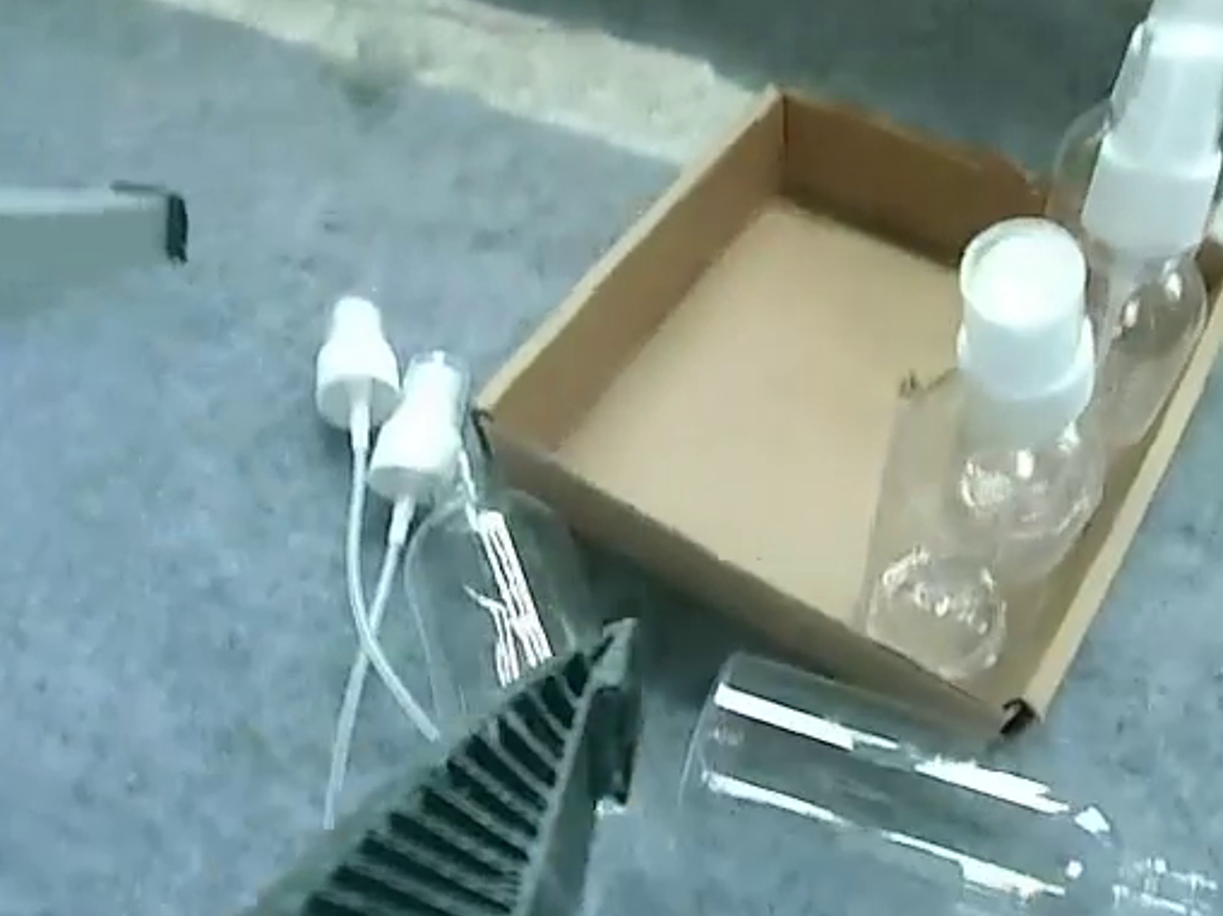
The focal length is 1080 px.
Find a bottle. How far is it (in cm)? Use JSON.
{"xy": [496, 587], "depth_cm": 27.4}
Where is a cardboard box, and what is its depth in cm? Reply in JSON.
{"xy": [700, 407], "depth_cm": 31.7}
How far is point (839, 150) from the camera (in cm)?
34.5
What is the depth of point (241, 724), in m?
0.267
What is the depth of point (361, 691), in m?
0.272
